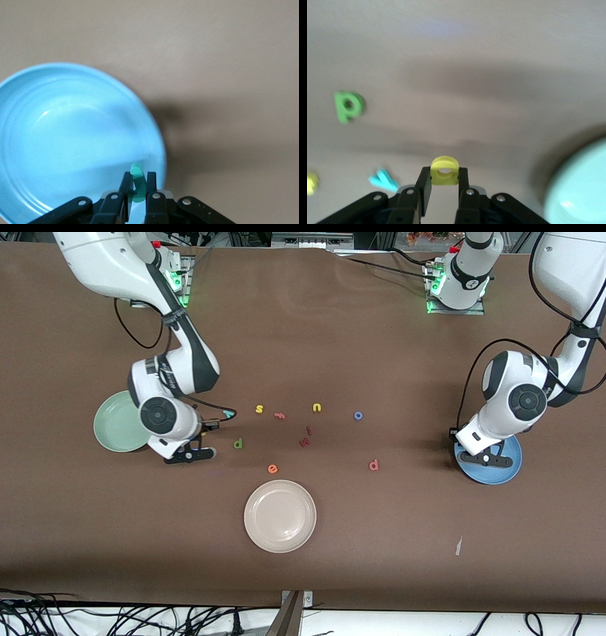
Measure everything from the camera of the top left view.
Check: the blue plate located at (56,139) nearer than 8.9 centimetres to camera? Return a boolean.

False

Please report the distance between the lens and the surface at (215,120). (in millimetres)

That's 191 millimetres.

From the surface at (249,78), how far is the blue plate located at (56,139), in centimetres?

21.6 centimetres or so.

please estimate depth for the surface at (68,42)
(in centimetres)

About 18.6 centimetres from the camera.

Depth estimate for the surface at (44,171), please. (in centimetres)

20.7 centimetres from the camera.

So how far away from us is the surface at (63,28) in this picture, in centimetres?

Around 18.4 centimetres.

